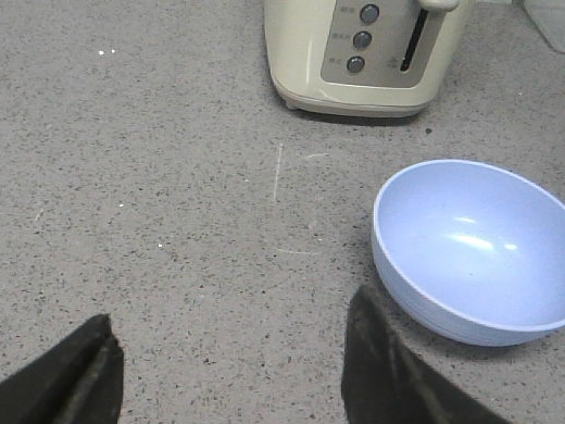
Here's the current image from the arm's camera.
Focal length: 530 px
how far left-right is the blue bowl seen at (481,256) relative to the hand
(in cm) -> 16.7 cm to the right.
How far forward must the end effector still travel before its fingertips draw even with the toaster in cm? -> About 34.5 cm.
How far forward must the end effector still travel before its fingertips draw even with the blue bowl in cm? -> About 24.5 cm.
Which way should the end effector shift to line up with the toaster, left or right? -> Right.
